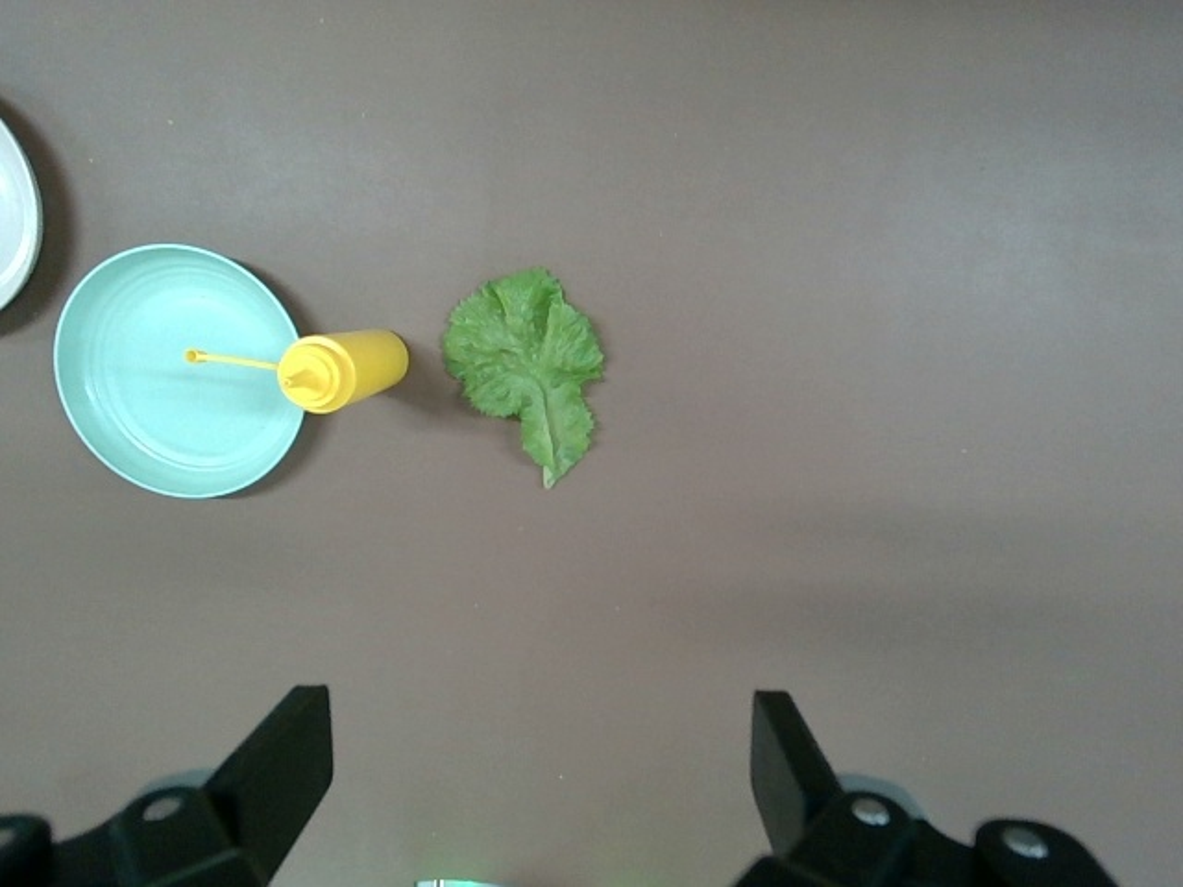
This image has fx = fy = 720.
[request] The gripper's maximum opening is 0.11 m. Is the green lettuce leaf narrow enough to go between the fingers?
(A) Yes (B) No
[reply] B
[request] Getting the green lettuce leaf to the mint-green plate @ (187, 429) means moving it which way on screen, right or left?
(A) right (B) left
[reply] B
